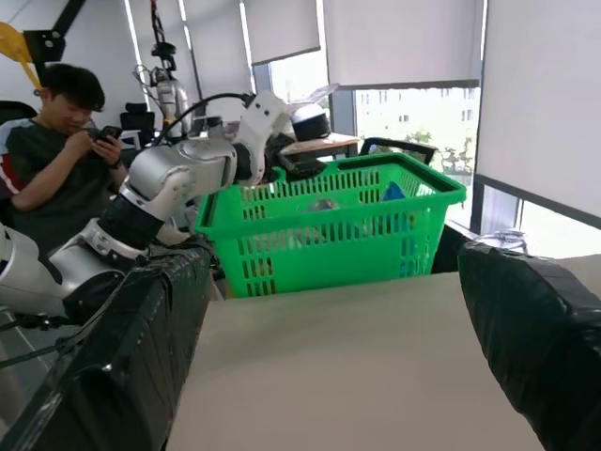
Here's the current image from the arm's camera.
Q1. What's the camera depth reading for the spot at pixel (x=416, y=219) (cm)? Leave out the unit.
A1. 54.6

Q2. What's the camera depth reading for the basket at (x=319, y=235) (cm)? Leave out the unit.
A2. 54.2

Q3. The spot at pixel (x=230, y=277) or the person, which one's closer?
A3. spot at pixel (x=230, y=277)

